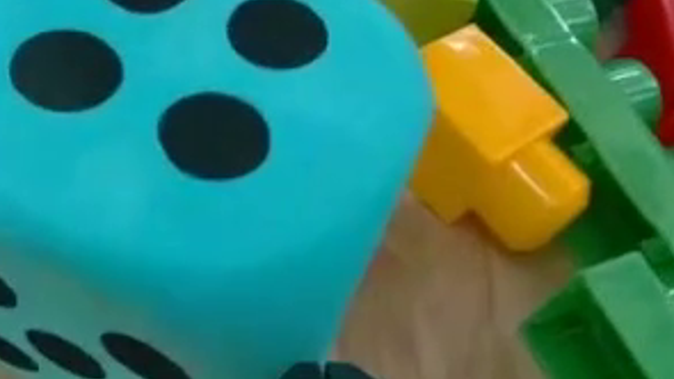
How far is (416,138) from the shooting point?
0.12m

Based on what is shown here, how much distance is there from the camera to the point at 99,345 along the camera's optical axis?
4.69 inches

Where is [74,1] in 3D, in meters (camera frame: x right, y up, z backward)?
(-0.043, 0.031, -0.122)

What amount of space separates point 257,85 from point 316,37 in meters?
0.02

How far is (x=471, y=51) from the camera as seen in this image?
0.675 ft

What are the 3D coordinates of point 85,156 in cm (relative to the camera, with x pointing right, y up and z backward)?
(-3.7, 0.5, -10.7)

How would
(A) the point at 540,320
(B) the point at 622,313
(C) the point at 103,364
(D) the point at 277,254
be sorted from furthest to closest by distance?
(A) the point at 540,320 → (B) the point at 622,313 → (C) the point at 103,364 → (D) the point at 277,254

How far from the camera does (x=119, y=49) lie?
4.66 inches

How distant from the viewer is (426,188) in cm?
21.2

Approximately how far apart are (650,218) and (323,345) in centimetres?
10.9

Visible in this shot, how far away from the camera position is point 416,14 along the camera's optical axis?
0.23 meters

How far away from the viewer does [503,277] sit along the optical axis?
20.8cm

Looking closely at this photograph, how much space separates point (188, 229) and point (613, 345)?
0.12m

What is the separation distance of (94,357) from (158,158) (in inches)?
1.58

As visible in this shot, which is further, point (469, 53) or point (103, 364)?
point (469, 53)

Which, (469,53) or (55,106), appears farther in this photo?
(469,53)

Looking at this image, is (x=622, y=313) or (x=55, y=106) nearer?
(x=55, y=106)

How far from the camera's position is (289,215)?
108 millimetres

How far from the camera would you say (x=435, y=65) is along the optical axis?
202 millimetres

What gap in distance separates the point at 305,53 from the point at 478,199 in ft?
0.29

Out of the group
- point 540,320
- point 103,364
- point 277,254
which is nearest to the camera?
point 277,254

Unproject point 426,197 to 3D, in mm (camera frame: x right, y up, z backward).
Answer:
(25, -3, -213)

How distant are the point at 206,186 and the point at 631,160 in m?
0.13
